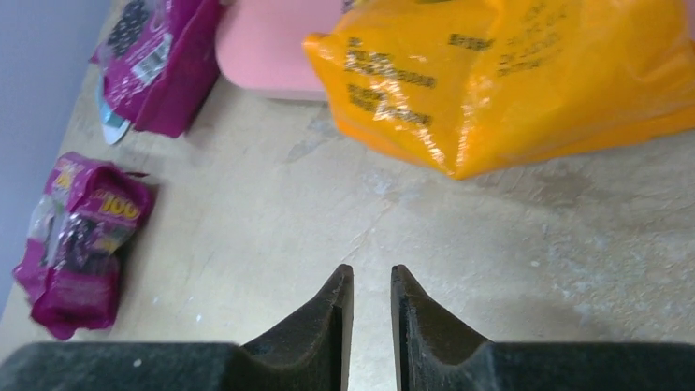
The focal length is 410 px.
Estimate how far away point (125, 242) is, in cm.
41.1
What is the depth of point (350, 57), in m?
0.13
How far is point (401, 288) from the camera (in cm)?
11.5
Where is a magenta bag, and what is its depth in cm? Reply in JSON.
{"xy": [94, 208], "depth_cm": 35.5}
